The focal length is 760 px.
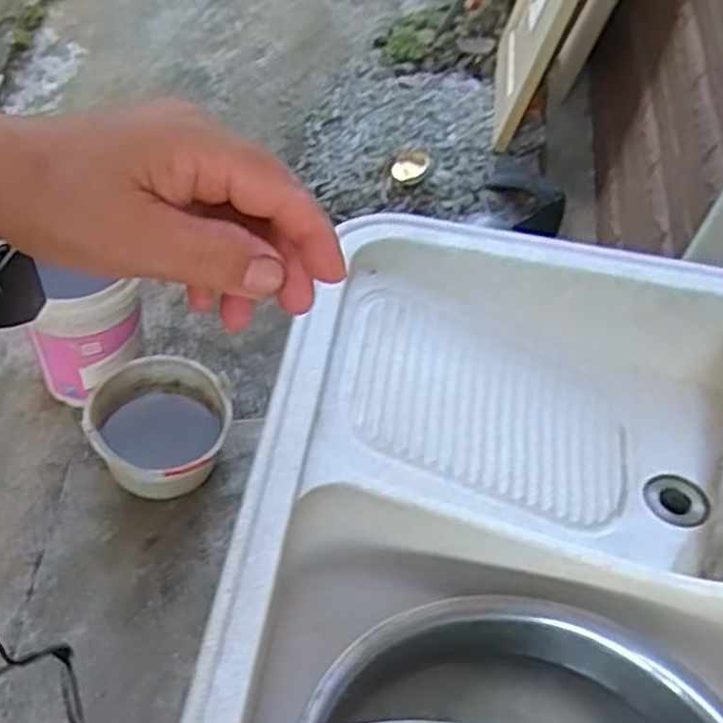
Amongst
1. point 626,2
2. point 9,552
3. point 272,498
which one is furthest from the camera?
point 626,2

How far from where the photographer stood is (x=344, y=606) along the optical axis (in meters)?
0.793

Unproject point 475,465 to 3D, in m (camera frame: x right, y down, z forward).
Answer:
(0.105, 0.115, 0.825)

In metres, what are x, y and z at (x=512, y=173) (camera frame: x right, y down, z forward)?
(0.387, -0.514, 2.501)

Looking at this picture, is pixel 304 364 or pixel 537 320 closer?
pixel 304 364

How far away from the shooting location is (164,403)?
1.608 meters

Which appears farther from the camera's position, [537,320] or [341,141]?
[341,141]

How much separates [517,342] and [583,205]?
5.161ft

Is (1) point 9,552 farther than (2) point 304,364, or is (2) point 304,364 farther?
(1) point 9,552

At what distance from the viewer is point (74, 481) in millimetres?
1532

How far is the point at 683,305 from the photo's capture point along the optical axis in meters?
0.977

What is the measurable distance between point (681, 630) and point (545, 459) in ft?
0.684

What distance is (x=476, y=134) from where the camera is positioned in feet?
8.347

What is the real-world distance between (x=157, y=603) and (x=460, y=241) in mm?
851

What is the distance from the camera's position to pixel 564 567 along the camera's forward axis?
769 millimetres

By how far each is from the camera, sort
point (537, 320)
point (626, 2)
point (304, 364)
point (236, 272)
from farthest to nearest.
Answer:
point (626, 2) → point (537, 320) → point (304, 364) → point (236, 272)

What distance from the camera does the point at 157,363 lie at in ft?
5.193

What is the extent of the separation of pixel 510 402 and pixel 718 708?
0.353m

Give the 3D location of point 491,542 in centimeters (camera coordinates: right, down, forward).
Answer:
(11.5, 18.3, 76.9)

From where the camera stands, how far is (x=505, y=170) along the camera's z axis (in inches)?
98.12

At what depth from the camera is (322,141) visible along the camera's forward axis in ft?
8.555

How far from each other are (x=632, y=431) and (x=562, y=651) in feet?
0.995

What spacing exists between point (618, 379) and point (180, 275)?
80.8 cm
